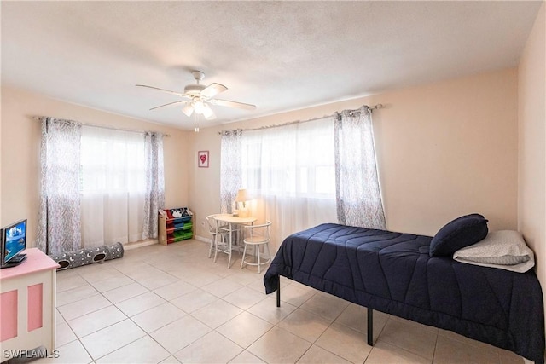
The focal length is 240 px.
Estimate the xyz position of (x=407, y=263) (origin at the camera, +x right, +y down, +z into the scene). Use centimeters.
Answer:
(106, 64, 191)

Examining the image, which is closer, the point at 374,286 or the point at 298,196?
the point at 374,286

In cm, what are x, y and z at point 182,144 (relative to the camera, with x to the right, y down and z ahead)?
(-205, -85, 550)

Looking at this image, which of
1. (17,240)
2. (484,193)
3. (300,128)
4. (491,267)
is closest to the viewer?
(491,267)

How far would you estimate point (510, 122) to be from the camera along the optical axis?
2.30 metres

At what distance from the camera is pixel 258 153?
4.31 meters

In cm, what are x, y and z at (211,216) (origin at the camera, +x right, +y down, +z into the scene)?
(-106, 60, 417)

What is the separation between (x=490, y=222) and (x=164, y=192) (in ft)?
17.0

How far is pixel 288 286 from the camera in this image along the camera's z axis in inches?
125

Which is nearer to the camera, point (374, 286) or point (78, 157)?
point (374, 286)

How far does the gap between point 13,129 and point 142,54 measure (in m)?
2.66

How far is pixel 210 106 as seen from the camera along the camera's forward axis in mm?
3730

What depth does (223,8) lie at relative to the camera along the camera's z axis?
5.02 feet

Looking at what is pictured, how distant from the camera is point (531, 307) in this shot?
146cm

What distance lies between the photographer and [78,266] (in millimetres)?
3736

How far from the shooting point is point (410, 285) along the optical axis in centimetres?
187

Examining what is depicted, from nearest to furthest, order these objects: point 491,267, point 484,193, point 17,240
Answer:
point 491,267, point 17,240, point 484,193

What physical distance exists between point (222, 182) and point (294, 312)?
2822mm

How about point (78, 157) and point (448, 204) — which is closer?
point (448, 204)

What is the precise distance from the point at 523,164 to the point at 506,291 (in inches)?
45.9

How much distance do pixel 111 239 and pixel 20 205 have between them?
136cm

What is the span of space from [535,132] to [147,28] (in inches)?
111

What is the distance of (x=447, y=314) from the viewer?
5.66 feet
